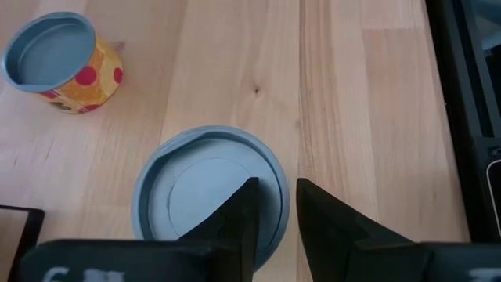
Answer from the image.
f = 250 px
Only counting the approach direction, the can at x=61, y=65 is forward of the fingertip plane by 3.0 inches.
The left/right displacement of the can at x=61, y=65 relative to the tool tip is 5.4 inches to the left.
The up/down move of the end effector in its own frame that lines it up with the can at x=61, y=65 is 1.9 inches up.
